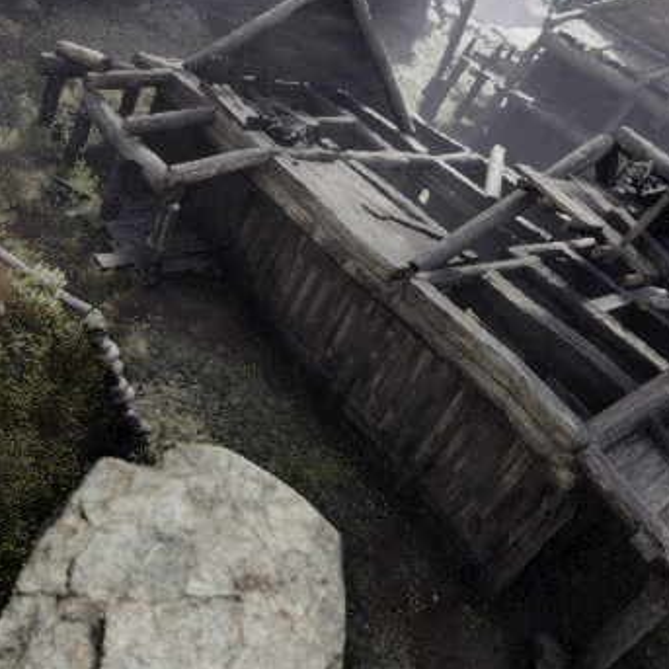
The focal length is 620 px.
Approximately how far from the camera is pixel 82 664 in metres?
7.39

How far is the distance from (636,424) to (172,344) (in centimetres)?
917

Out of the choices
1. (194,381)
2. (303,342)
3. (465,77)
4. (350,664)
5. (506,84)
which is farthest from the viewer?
(465,77)

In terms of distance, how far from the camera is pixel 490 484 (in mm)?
11457

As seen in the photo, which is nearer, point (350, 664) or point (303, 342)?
point (350, 664)

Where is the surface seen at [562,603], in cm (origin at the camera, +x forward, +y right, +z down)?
(1252, 451, 544)

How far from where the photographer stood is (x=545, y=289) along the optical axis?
49.6 ft

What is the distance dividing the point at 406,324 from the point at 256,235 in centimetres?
481

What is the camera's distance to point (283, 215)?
1447cm

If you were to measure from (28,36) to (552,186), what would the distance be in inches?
695

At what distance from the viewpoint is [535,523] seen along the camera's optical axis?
425 inches

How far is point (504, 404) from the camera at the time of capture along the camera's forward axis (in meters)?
11.1

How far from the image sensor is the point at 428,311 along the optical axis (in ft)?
39.5

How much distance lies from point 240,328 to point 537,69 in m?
20.9

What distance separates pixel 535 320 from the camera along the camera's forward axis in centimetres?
1302

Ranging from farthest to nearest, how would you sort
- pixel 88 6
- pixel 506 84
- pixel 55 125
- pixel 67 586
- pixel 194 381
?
pixel 506 84
pixel 88 6
pixel 55 125
pixel 194 381
pixel 67 586

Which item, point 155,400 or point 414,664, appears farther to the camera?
point 155,400

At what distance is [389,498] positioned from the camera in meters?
12.7

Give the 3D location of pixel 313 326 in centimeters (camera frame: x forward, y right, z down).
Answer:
(1415, -55, -11)

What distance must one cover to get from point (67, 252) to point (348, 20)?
1133 cm

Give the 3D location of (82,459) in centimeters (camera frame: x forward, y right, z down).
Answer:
(953, -407, 203)

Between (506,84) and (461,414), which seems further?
(506,84)

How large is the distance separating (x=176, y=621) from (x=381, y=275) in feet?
24.8
